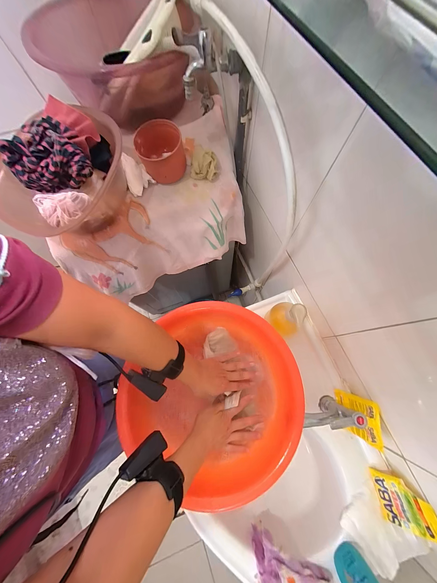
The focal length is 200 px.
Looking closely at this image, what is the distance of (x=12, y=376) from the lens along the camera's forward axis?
0.187 metres

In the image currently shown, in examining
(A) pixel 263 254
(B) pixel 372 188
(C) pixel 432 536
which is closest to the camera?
(B) pixel 372 188

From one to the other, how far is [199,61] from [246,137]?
0.586 feet

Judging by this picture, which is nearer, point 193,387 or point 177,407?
point 193,387

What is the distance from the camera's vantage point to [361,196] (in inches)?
12.28

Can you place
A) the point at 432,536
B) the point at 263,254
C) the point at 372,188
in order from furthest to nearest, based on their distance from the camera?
the point at 263,254 > the point at 432,536 > the point at 372,188

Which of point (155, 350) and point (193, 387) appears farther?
point (193, 387)

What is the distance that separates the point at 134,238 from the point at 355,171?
1.573 feet

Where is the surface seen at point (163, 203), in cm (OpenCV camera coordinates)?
(-13.4, -21.5, 48.2)

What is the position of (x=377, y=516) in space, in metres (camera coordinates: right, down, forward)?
(0.331, 0.470, 0.413)

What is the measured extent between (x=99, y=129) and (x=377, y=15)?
0.497 meters

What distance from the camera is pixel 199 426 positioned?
384 mm

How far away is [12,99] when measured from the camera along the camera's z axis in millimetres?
668

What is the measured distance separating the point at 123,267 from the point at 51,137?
0.298 m

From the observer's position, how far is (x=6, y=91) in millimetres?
650

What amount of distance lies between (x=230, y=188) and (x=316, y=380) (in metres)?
0.546

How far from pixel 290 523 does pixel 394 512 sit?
0.225 metres

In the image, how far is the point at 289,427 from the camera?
15.58 inches

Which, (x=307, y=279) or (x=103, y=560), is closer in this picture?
(x=103, y=560)

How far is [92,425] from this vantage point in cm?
34.8

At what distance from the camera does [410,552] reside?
15.70 inches

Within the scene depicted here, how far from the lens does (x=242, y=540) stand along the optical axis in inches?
16.90

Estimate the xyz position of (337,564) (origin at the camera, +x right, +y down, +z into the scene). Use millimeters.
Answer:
(234, 538, 390)
